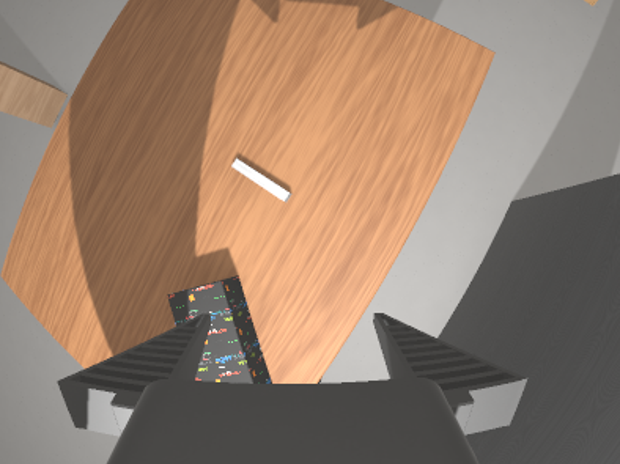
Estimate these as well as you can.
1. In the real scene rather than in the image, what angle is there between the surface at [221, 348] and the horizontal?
0 degrees
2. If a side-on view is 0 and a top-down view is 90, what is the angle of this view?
81 degrees
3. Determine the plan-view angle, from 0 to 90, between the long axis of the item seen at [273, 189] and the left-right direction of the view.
34 degrees
